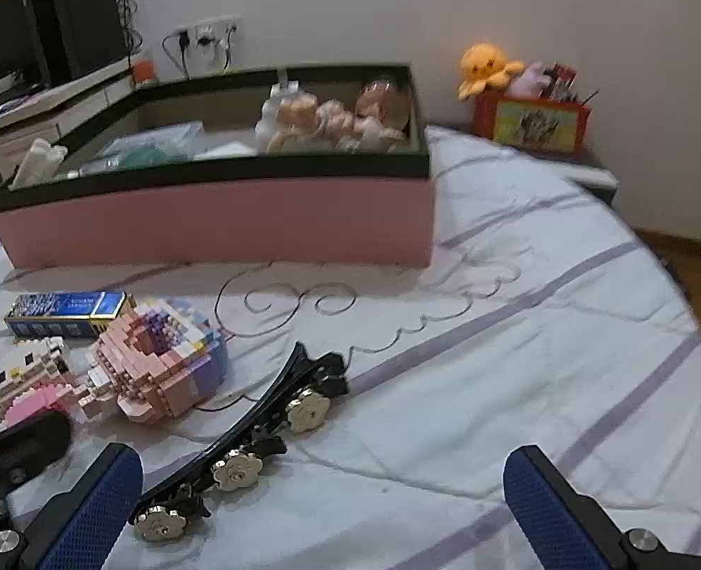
<question>Next, the distance between the spot at pixel column 133, row 30 and the spot at pixel column 579, row 530.
(A) 36.8 in (B) 63.5 in</question>
<answer>B</answer>
<question>Along the viewing direction, how far away is the spot at pixel column 133, row 30?
(A) 11.0 in (B) 45.3 in (C) 22.3 in (D) 91.9 in</question>
<answer>B</answer>
<question>Could you estimate how far the spot at pixel column 363, row 225 is from the camera?
(A) 11.4 in (B) 7.8 in</question>
<answer>B</answer>
<question>How much greater is the camera distance to the spot at pixel column 328, row 83 than to the spot at pixel column 495, row 435?
(A) 9.1 in (B) 5.7 in</question>
<answer>A</answer>
<question>Tell me whether the spot at pixel column 216, row 127 is closer to the camera than the spot at pixel column 579, row 530.
(A) Yes (B) No</question>
<answer>B</answer>
